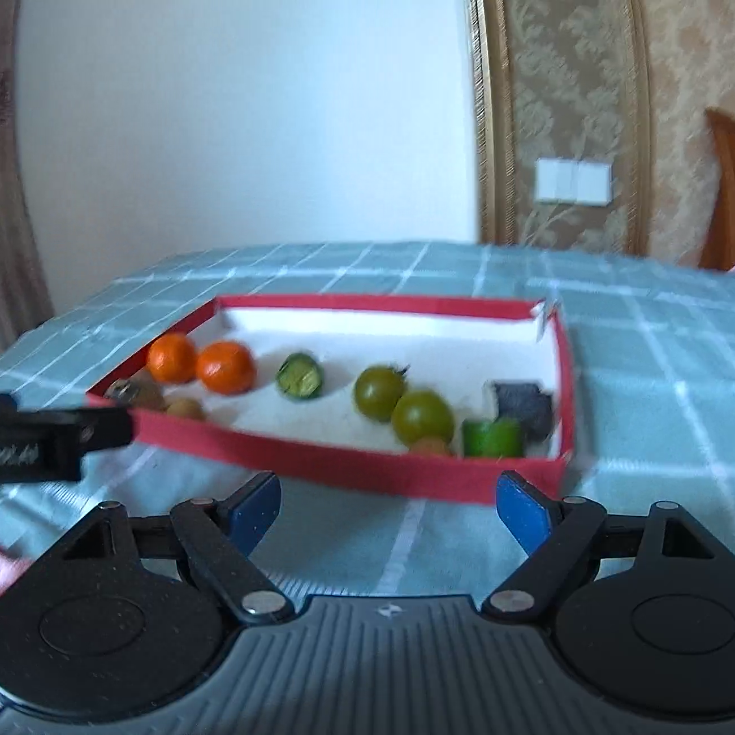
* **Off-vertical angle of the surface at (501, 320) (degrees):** 20°
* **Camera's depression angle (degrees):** 30°
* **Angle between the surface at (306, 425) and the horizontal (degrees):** 1°
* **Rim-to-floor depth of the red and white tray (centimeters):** 3 cm
